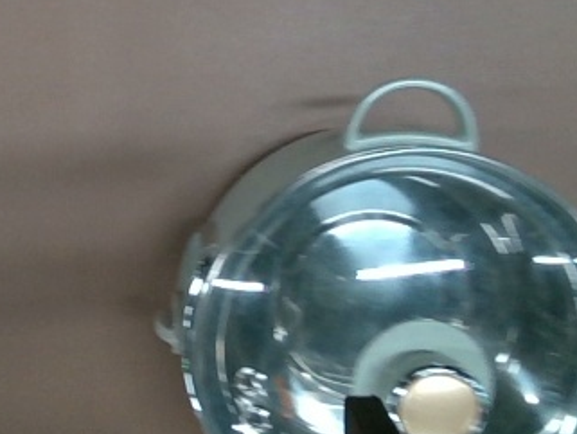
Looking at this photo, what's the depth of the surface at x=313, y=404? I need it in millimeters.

approximately 482 mm

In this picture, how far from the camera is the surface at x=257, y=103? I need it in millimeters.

approximately 498 mm

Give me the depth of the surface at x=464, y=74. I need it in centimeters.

approximately 51.0 cm

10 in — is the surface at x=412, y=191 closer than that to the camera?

no

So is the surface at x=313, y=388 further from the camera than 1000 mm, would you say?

no

